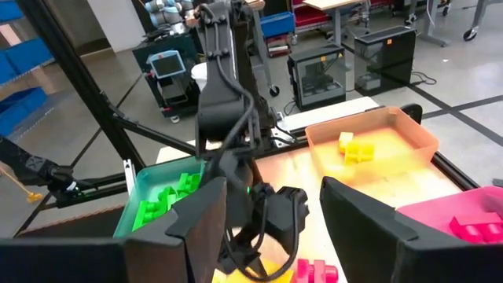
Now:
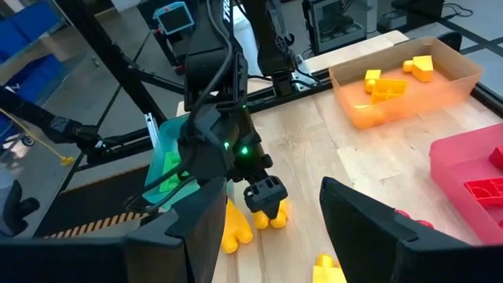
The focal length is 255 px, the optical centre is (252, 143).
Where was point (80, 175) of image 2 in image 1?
[45, 215]
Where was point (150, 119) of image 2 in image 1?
[129, 166]
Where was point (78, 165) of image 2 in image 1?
[46, 203]
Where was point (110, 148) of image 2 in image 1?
[82, 192]
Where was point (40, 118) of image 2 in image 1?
[14, 156]
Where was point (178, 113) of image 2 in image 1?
[158, 161]
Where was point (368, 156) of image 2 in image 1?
hidden
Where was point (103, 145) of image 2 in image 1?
[76, 187]
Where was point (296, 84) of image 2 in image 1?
[275, 140]
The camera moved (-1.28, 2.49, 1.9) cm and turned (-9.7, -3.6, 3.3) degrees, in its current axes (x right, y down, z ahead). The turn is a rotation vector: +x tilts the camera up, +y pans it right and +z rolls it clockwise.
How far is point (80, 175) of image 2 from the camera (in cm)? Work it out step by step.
In image 1: (45, 215)
Lens distortion: small
Corrected for the turn = (45, 215) rotated by (9.7, 3.6, -3.3) degrees = (80, 178)
Disparity in y = 178 - 175 = 3 px, too small to triangulate
Depth by eye ~ 230.7 cm
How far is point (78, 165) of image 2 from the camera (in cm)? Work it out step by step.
In image 1: (46, 203)
Lens distortion: small
Corrected for the turn = (46, 203) rotated by (9.7, 3.6, -3.3) degrees = (79, 167)
Disparity in y = 167 - 165 = 2 px, too small to triangulate
Depth by eye ~ 243.7 cm
